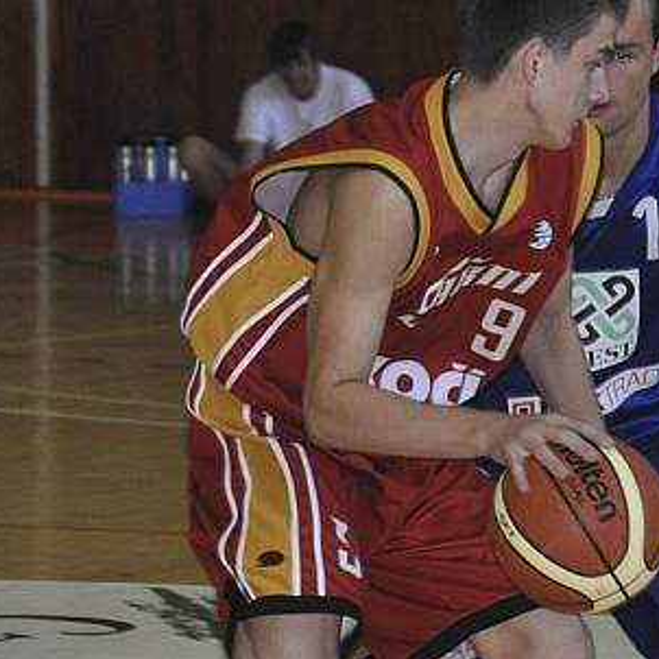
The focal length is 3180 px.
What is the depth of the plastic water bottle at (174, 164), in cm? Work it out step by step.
Opposite edges: (174, 142), (176, 183)
Physical size: about 27.0 cm
Size in the image = sqrt((176 - 174)^2 + (183 - 142)^2) = 41 px
Depth = focal length * physical size / size in the image = 3180 * 27.0 / 41 = 2094.1 cm
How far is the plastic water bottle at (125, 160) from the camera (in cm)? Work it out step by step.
Opposite edges: (126, 142), (126, 183)
Physical size: about 26.8 cm
Size in the image = 183 - 142 = 41 px
Depth = focal length * physical size / size in the image = 3180 * 26.8 / 41 = 2078.6 cm
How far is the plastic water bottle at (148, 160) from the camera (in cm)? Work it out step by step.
Opposite edges: (151, 137), (150, 182)
Physical size: about 29.6 cm
Size in the image = sqrt((151 - 150)^2 + (182 - 137)^2) = 45 px
Depth = focal length * physical size / size in the image = 3180 * 29.6 / 45 = 2091.7 cm
